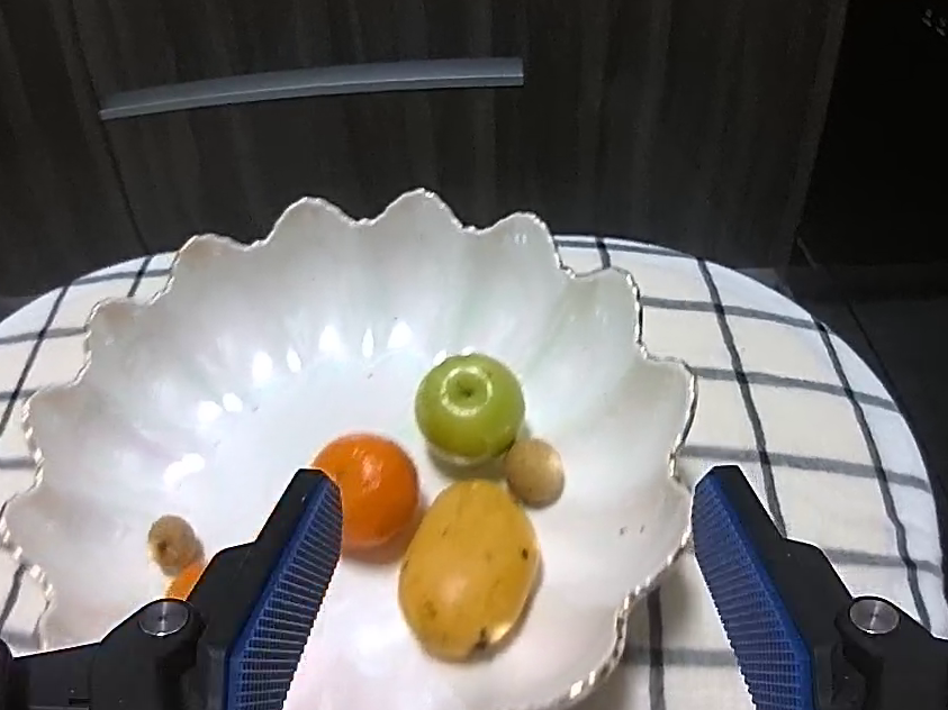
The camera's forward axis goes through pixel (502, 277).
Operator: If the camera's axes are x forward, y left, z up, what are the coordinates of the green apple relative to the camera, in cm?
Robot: (28.5, 1.9, -4.4)
